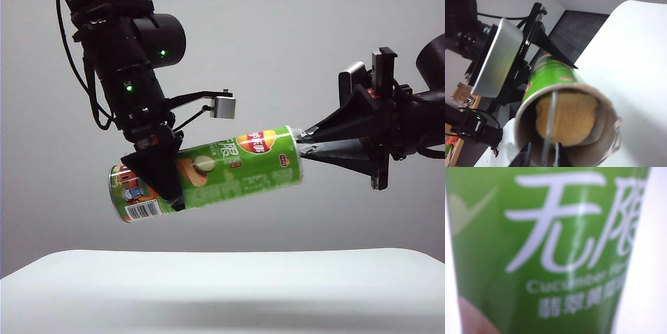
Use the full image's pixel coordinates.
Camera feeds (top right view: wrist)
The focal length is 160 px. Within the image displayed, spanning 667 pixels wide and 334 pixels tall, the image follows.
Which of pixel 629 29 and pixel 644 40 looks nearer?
pixel 644 40

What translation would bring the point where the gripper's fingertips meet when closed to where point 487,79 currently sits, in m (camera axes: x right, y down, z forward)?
(-0.056, -0.040, 0.050)

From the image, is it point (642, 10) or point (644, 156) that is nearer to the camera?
point (644, 156)

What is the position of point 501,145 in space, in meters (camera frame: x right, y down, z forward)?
(-0.186, 0.203, 0.521)

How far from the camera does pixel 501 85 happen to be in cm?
15.7

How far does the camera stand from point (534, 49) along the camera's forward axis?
3367 millimetres

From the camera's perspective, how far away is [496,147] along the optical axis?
20.67 inches

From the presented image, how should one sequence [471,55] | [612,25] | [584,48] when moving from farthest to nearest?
[584,48] > [612,25] > [471,55]

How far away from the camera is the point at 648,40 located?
0.346 m

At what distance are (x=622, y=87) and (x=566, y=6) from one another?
3.015 m

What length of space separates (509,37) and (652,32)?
33.3 cm

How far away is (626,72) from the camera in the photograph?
351 millimetres

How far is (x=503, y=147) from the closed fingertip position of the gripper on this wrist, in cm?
46.6

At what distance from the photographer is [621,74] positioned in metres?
0.362

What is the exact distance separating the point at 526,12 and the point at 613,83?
9.487 feet

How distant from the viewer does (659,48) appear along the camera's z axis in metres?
0.314

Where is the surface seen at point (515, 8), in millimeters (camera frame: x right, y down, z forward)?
(-741, -1303, 2770)

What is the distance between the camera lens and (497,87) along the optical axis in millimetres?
155

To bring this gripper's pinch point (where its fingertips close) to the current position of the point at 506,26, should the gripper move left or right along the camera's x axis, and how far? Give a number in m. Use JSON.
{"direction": "left", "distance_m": 0.037}

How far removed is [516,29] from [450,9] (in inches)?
3.76

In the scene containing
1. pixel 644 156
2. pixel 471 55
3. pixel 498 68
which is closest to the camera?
pixel 498 68

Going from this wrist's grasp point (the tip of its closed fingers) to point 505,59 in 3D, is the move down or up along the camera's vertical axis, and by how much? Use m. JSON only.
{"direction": "up", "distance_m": 0.059}

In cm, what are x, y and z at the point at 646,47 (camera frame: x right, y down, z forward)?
(19.0, -7.5, 34.0)

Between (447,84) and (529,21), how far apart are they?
127.17 inches

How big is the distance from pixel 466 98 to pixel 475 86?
237.4cm

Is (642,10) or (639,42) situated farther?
(642,10)

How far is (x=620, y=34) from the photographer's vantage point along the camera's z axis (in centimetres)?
43.4
